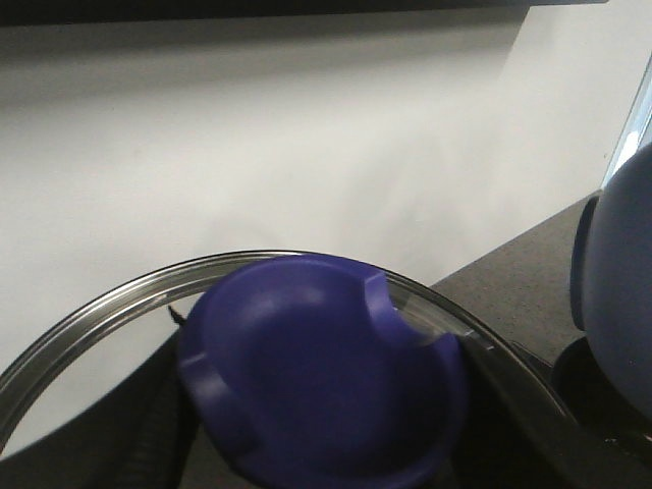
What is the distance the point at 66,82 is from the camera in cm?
21.6

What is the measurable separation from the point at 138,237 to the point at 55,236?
4.2 centimetres

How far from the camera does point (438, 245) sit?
53.0 cm

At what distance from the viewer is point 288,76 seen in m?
0.30

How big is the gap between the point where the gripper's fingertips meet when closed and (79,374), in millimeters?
86

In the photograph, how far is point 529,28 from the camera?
0.46 metres

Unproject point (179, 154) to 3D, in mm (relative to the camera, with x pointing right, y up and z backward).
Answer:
(-79, 37, -270)

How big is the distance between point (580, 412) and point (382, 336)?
0.32m

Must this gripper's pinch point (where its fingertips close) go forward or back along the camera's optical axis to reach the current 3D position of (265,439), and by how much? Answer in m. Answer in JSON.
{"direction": "back", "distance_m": 0.024}

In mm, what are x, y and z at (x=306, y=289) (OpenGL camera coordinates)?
(-5, -16, -124)

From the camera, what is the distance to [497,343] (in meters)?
0.18

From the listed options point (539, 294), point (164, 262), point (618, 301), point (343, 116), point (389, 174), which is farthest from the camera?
point (539, 294)

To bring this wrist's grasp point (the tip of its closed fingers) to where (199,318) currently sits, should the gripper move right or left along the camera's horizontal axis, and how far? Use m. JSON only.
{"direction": "left", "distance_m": 0.027}

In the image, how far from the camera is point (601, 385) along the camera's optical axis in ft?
1.17

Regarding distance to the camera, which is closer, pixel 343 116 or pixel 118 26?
pixel 118 26

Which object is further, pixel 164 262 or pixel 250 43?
pixel 164 262

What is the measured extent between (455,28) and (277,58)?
0.17 meters

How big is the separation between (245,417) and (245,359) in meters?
0.02

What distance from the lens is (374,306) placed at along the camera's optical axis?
0.12 meters

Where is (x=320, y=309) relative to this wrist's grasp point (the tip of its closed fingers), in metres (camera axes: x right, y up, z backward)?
(-0.001, 0.012, -0.006)

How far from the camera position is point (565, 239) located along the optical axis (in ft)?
2.21

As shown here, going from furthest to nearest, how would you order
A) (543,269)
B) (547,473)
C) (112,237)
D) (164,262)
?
(543,269) > (164,262) > (112,237) > (547,473)

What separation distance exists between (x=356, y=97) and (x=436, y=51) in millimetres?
86

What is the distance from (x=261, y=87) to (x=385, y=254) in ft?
0.74

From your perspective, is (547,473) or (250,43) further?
(250,43)

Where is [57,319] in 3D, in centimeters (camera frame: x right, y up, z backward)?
(-14.1, -5.0, -26.5)

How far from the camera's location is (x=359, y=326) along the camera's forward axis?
0.12 meters
